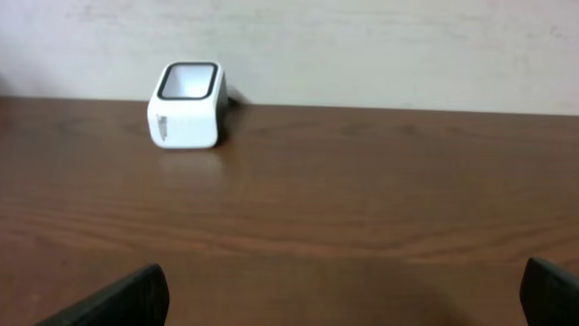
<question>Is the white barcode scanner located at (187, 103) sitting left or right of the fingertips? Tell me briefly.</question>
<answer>The white barcode scanner located at (187, 103)? left.</answer>
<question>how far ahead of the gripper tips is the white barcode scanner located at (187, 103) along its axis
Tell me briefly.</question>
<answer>About 37.0 cm along the axis.</answer>
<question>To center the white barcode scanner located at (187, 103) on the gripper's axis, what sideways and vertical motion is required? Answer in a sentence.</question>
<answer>It's 19.6 cm left and 4.4 cm down.</answer>
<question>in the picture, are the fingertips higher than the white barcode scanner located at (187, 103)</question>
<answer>No.</answer>
